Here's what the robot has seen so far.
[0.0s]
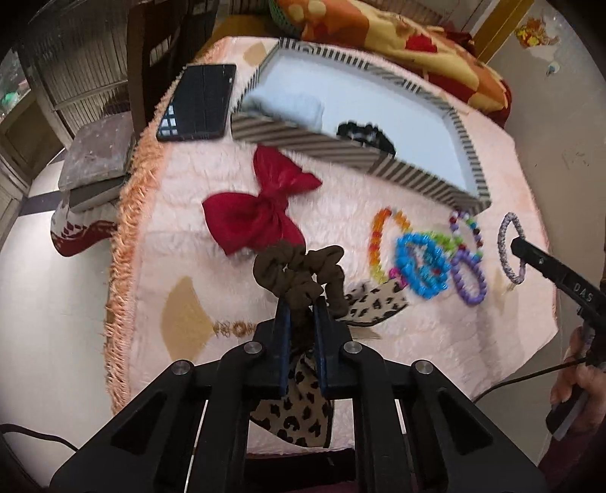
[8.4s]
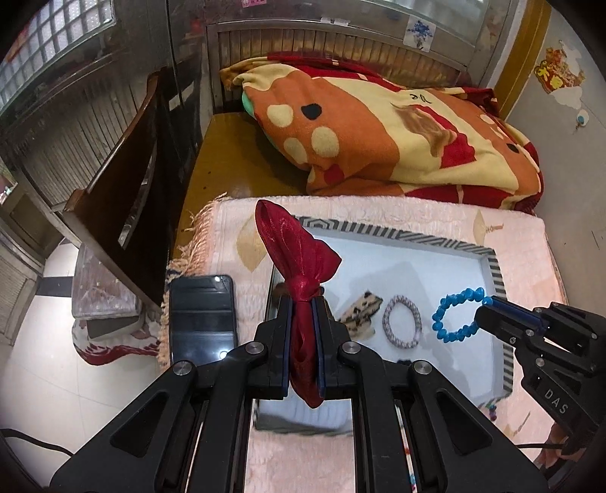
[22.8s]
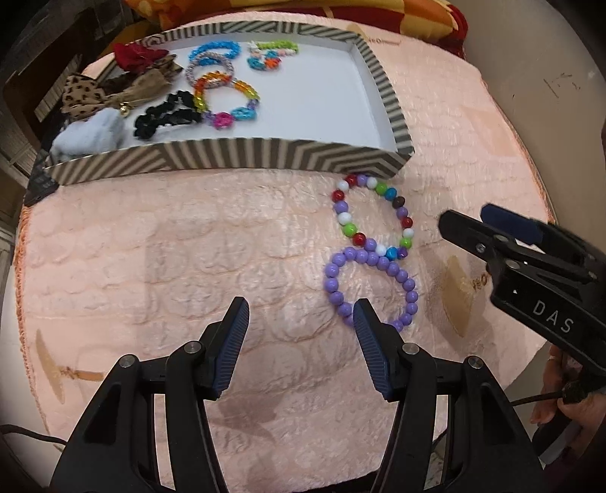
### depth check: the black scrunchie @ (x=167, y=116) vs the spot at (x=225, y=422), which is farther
black scrunchie @ (x=167, y=116)

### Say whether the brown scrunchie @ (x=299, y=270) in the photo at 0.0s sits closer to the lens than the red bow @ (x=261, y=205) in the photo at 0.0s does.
yes

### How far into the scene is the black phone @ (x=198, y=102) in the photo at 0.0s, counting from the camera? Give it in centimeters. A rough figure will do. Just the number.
21

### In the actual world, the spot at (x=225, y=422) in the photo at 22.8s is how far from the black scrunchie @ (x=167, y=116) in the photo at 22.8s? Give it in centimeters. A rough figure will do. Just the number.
23

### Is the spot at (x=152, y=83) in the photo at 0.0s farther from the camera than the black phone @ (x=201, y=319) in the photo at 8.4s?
yes

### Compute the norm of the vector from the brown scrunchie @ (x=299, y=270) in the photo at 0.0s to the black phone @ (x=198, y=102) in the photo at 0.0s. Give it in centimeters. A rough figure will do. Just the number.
23

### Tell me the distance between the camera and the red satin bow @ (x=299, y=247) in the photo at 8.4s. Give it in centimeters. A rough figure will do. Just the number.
13

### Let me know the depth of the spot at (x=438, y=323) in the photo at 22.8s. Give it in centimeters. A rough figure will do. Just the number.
16

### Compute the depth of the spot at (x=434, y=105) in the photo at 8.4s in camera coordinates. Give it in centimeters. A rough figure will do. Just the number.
34

